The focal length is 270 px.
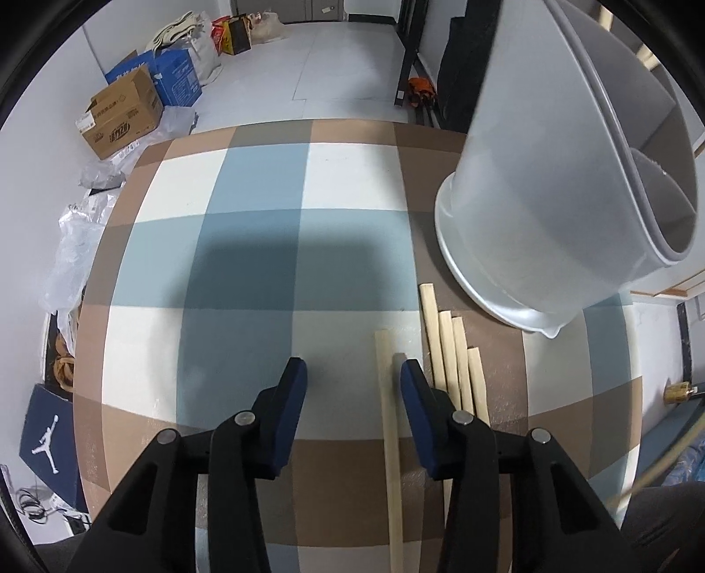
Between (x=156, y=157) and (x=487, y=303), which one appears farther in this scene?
(x=156, y=157)

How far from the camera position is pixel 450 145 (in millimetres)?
175

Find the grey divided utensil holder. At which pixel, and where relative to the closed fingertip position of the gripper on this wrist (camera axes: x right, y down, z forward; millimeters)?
[542,199], offset (58, -66, -67)

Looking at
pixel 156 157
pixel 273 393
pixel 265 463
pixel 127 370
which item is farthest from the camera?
pixel 156 157

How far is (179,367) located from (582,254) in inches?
7.10

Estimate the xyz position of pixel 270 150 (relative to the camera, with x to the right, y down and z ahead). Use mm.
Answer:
(-57, -106, 164)

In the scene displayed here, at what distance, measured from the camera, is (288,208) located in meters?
0.149

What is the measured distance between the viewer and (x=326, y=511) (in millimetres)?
100

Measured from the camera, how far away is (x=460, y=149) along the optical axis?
6.88 inches

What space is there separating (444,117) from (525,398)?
1.493ft

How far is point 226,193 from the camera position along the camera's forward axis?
15.1 cm

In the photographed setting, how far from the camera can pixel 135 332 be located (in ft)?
0.395

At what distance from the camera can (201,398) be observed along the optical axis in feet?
0.375

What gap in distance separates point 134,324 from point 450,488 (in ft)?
0.635

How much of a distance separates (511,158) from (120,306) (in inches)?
8.24

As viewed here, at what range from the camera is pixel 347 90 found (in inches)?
31.79

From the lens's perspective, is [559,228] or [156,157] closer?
[559,228]

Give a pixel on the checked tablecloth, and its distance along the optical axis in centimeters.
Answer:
[247, 265], 13.7 centimeters

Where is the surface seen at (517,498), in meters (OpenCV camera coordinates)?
(0.047, 0.056, 0.050)
